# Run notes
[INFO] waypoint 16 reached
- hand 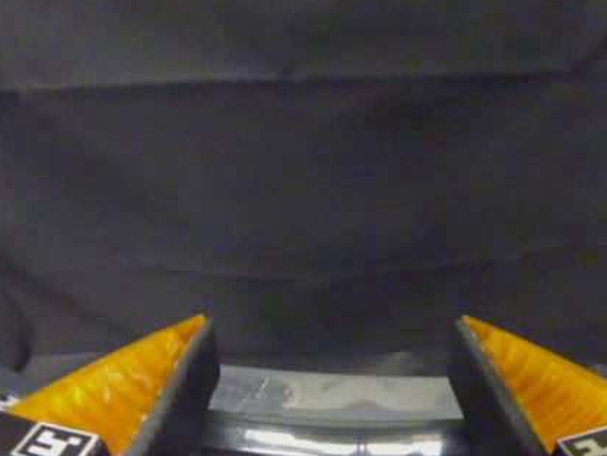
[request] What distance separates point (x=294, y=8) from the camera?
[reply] 37.4 cm
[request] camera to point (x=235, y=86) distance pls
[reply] 43.3 cm
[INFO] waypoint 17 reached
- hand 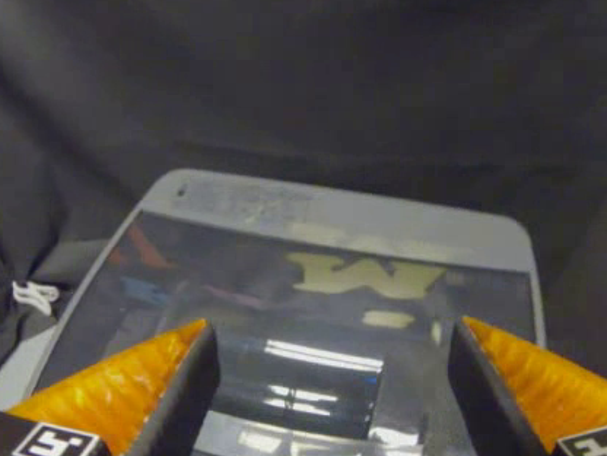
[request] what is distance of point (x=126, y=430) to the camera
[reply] 9.8 cm
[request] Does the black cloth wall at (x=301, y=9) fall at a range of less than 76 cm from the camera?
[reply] Yes
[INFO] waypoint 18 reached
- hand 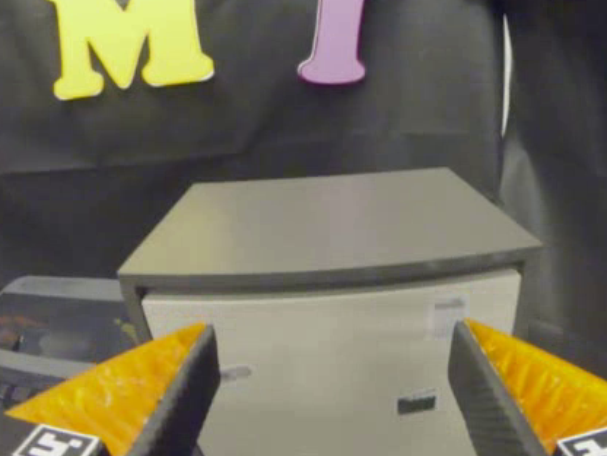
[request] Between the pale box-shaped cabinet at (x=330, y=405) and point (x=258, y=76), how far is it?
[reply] 73.7 cm
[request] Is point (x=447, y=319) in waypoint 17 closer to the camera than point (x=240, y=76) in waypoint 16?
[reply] Yes
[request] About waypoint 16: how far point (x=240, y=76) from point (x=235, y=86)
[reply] 1.3 cm
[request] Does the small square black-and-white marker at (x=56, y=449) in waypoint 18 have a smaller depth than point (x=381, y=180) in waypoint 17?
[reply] Yes
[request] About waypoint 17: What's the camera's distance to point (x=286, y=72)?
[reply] 60.7 cm
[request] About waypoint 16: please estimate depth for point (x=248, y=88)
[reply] 43.4 cm
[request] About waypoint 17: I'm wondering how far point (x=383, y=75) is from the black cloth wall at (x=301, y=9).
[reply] 15.0 cm
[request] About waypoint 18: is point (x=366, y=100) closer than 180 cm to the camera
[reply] Yes
